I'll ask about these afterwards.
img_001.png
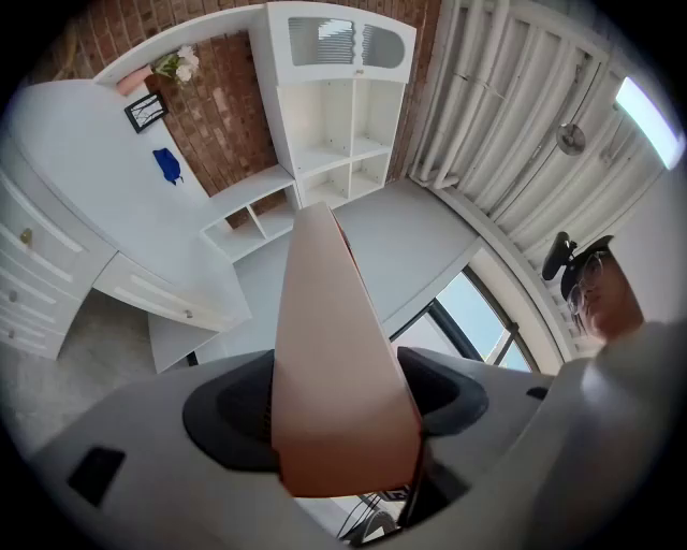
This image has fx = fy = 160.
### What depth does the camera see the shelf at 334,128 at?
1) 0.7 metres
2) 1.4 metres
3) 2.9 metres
1

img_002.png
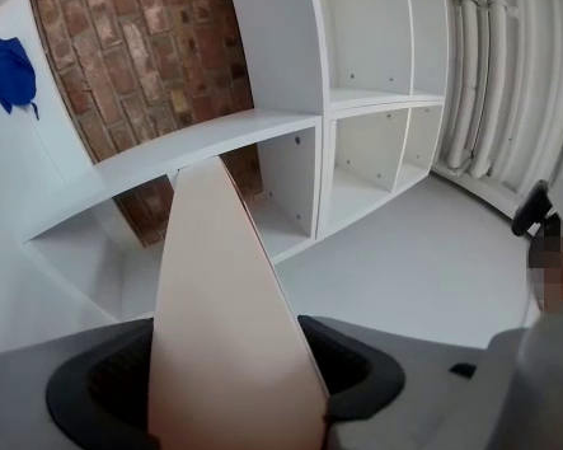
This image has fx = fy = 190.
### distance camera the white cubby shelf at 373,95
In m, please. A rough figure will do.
0.4 metres

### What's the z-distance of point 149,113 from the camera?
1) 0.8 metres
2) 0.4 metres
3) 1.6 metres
2

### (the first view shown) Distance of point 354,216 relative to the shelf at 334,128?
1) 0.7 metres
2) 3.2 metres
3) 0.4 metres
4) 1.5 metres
1

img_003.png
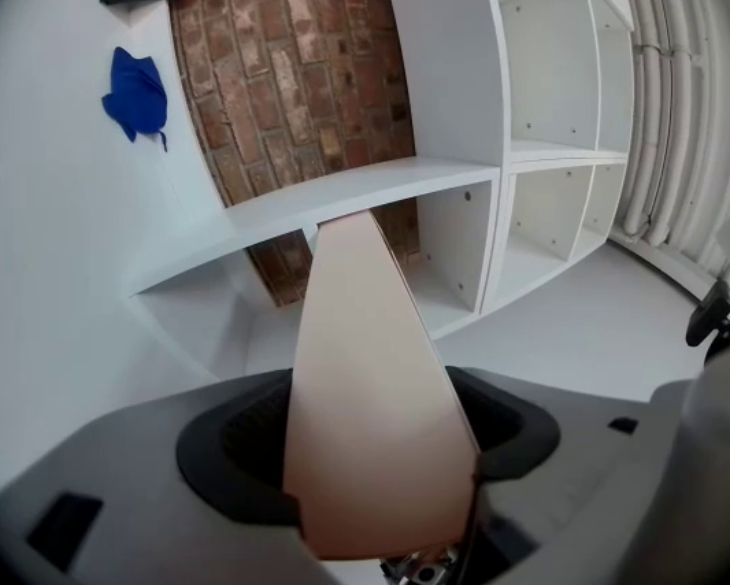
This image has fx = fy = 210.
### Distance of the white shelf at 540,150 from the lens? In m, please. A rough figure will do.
0.2 metres

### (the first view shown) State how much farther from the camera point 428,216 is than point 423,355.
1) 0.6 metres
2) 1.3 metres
2

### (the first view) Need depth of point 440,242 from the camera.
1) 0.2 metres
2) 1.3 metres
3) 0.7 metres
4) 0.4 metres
2

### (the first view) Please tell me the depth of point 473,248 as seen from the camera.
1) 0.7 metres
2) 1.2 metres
2

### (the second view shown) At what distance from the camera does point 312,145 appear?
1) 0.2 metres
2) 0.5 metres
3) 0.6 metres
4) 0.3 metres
4

